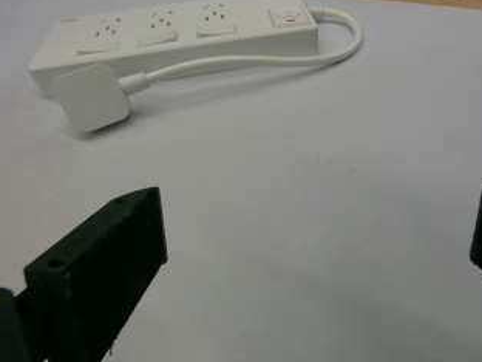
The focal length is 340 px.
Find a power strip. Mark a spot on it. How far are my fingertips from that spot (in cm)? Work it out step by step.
Where the fingertips would meet: at (314, 195), depth ~ 11.2 cm
Power strip: at (142, 40), depth ~ 25.2 cm
Forward = object depth - fingertip depth = 25.2 - 11.2 = 14.0 cm
Right of the fingertips ~ -11.8 cm
Down from the fingertips ~ -10.8 cm
Distance = sqrt(forward**2 + right**2 + down**2) = sqrt(14.0**2 + (-11.8)**2 + (-10.8)**2) = 21.3 cm
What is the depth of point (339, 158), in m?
0.192
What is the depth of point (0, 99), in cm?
25.6
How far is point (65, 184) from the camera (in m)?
0.191
